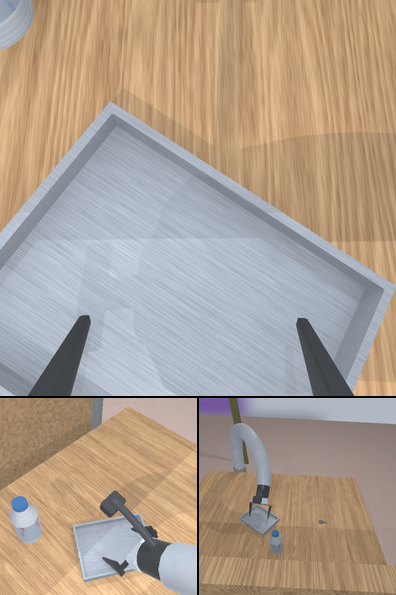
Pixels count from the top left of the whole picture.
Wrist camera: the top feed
1. distance from camera to the tray at (172, 277)?
About 147 mm.
2. please estimate depth for the spot at (320, 198)
About 169 mm.
3. what depth is the spot at (66, 23) at
About 174 mm.
4. Report the point-to-point distance between the tray at (172, 277) and the spot at (354, 282).
About 97 mm.
5. What's the depth to the spot at (307, 216)?
About 166 mm.
6. In this photo, does the spot at (180, 120) lie less than 72 mm from the point the shot was taken from?
No.
7. Is the spot at (136, 268) less than 350 mm from the camera?
Yes.
